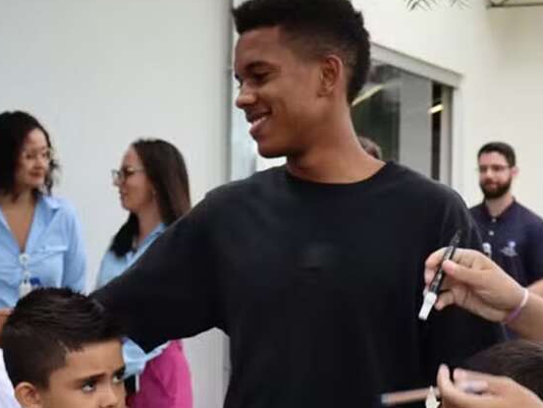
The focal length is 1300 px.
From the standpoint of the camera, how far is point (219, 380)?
19.4ft

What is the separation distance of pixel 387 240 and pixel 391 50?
17.9 ft

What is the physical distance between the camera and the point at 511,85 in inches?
393

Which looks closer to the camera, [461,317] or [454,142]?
[461,317]

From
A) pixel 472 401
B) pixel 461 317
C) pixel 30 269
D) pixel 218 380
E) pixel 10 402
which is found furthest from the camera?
pixel 218 380

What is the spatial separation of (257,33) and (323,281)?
53cm

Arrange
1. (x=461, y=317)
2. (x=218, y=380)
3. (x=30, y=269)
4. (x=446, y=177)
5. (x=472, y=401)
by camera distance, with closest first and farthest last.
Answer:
1. (x=472, y=401)
2. (x=461, y=317)
3. (x=30, y=269)
4. (x=218, y=380)
5. (x=446, y=177)

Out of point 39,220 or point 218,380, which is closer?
point 39,220

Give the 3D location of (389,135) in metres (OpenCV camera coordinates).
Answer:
(0.75, -0.44, 8.21)

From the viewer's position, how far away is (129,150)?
5.31 meters

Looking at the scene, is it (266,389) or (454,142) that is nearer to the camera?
(266,389)

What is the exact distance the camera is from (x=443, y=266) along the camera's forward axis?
224 cm

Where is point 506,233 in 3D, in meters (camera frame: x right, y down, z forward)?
(1.39, 0.17, 7.62)

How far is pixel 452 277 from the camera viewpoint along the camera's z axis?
228 cm

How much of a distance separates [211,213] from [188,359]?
129 inches

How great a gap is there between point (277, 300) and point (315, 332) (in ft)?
0.33

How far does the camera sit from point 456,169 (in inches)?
358

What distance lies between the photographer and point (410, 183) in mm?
2465

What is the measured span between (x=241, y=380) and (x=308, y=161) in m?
0.44

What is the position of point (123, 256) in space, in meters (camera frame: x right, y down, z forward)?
(-0.60, 0.21, 5.33)

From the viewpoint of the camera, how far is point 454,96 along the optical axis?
9166mm

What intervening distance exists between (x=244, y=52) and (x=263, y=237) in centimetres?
37

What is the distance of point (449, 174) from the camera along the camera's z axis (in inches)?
358
